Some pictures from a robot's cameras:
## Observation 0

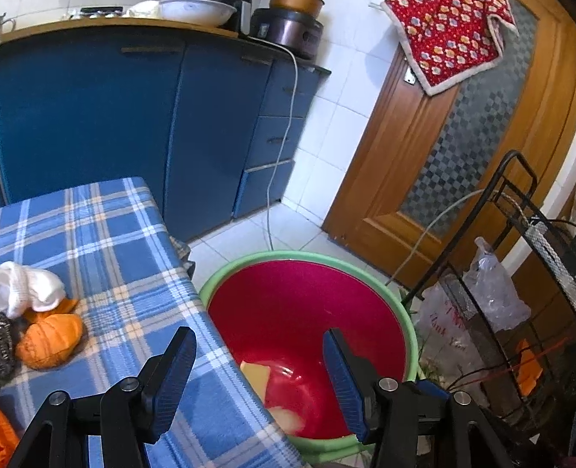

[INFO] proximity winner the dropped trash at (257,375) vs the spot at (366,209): The dropped trash at (257,375)
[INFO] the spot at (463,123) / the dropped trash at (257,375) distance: 113.7 centimeters
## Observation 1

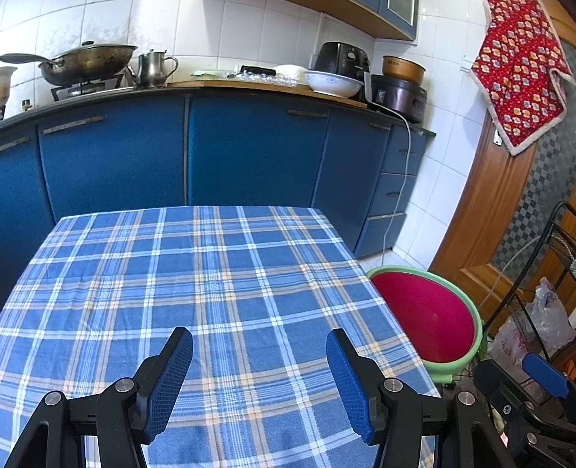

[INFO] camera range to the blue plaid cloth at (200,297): 30.7 centimeters
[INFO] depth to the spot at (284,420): 19.2 centimeters
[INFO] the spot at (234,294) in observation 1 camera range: 32.2 centimeters
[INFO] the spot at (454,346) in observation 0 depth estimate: 46.4 centimeters
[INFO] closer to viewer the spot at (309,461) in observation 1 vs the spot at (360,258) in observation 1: The spot at (309,461) in observation 1
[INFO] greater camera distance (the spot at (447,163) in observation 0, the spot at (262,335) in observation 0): The spot at (447,163) in observation 0
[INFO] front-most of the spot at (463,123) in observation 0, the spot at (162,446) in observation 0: The spot at (162,446) in observation 0
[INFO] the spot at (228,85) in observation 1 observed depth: 55.4 centimeters
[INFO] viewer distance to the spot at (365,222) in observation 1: 128.0 centimeters
